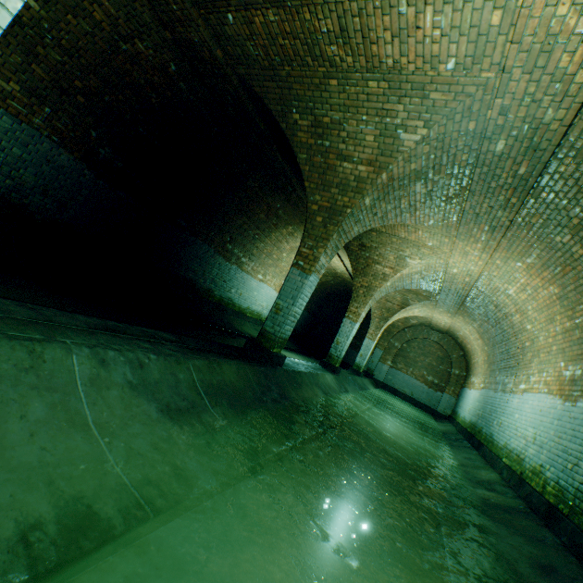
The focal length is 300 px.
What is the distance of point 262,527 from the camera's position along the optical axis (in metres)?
2.06

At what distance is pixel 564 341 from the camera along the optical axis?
18.9 feet

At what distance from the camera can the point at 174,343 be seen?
3.60 m

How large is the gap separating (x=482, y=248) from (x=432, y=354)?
13.0m

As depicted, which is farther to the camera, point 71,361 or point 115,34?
point 115,34

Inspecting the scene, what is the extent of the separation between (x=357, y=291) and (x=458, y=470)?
558 cm

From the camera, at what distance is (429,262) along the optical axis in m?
8.65

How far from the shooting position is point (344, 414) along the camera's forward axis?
6.28 meters

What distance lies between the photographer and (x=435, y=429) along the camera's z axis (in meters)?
11.3

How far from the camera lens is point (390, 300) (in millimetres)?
13884

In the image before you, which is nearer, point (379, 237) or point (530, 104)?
point (530, 104)

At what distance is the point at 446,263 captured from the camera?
334 inches

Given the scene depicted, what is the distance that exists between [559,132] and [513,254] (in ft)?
11.4

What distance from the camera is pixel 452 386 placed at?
16.8 meters

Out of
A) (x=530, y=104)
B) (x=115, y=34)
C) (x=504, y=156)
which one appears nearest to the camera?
(x=530, y=104)

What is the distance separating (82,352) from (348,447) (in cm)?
403

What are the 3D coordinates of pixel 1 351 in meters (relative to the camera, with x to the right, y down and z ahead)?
(-1.71, 0.35, 1.75)

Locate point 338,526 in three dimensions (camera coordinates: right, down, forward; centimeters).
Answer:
(40, 198, 252)

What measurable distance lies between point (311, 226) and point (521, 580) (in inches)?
205

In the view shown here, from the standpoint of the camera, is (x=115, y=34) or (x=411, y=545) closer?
(x=411, y=545)

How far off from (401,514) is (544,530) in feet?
6.79

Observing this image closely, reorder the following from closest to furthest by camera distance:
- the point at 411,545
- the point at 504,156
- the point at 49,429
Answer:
the point at 49,429
the point at 411,545
the point at 504,156

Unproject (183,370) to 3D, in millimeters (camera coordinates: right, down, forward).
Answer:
(-1121, 821, 3082)
